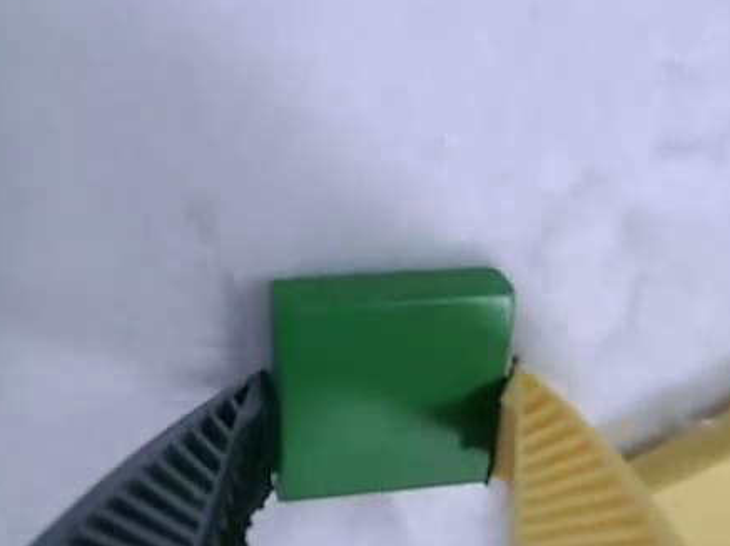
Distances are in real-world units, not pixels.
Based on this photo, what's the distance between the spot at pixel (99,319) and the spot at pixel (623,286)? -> 8.3 centimetres.
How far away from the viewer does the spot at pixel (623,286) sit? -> 11.9 centimetres.
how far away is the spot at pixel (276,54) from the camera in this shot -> 10.2 centimetres.
